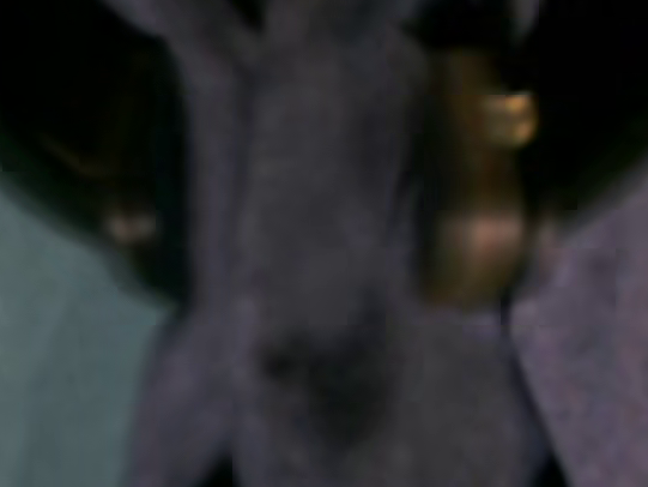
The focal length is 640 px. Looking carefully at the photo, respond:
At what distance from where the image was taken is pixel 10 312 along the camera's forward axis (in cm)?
10.1

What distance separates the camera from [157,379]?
109mm

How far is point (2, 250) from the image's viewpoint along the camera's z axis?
0.101m

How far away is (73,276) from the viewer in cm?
10.7

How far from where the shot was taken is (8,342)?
0.101m

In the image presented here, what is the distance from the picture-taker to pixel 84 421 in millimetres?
107

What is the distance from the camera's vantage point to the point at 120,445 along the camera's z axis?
108 mm
